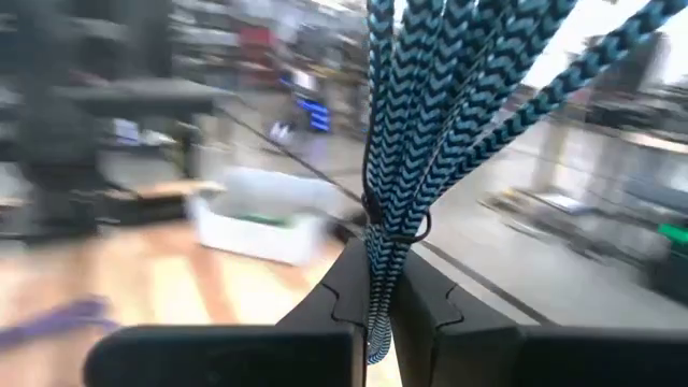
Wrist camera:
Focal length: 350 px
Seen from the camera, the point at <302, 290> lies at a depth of 44 cm.
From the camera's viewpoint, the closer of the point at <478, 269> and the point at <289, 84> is the point at <478, 269>.
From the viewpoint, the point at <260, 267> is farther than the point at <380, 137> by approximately 41 cm.
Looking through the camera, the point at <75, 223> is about 50 cm away.
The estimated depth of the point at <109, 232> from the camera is 51 cm.
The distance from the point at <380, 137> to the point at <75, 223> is 58 cm.
